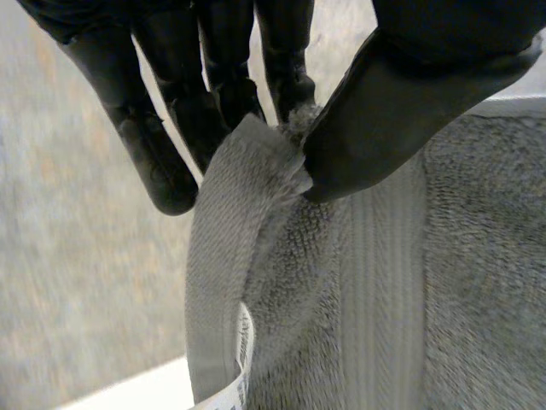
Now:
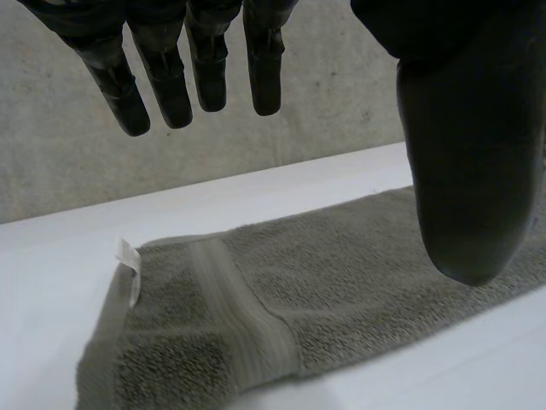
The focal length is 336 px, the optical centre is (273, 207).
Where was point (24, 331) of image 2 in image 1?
out of view
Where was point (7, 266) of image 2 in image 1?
out of view
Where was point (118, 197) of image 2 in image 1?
[156, 367]
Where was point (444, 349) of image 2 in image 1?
out of view
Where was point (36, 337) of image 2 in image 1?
out of view
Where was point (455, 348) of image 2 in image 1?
out of view
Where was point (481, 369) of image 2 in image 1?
out of view
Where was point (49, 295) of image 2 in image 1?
out of view
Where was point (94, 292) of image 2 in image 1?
out of view
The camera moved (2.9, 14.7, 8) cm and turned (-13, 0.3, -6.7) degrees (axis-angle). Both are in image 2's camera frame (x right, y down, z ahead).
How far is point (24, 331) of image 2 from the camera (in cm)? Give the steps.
Match in image 1: out of view, so can't triangulate
Estimated depth ≈ 27.5 cm
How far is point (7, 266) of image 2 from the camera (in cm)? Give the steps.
Match in image 1: out of view, so can't triangulate
Estimated depth ≈ 38.4 cm
